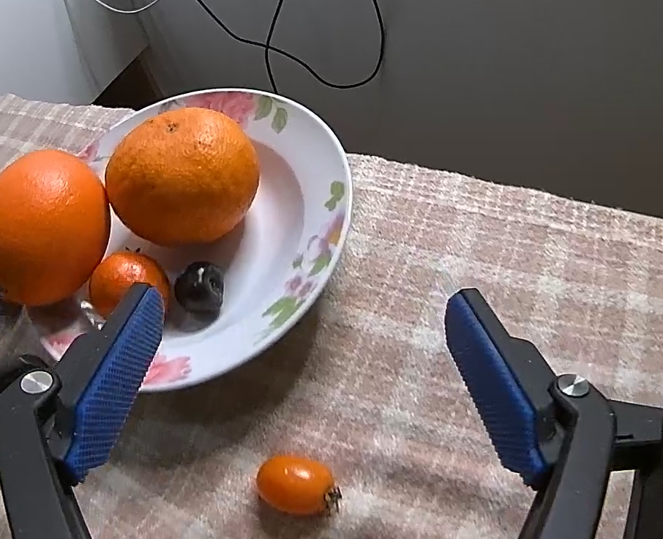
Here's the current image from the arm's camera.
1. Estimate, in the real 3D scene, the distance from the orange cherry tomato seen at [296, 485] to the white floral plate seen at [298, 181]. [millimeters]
About 139 mm.
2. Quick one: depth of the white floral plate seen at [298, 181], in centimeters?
About 21.6 cm.
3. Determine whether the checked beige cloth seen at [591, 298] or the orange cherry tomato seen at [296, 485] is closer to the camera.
The orange cherry tomato.
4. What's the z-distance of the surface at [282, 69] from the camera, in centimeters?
About 55.0 cm.
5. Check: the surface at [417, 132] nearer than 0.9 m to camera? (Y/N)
Y.
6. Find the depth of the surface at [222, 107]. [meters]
About 0.243 m.
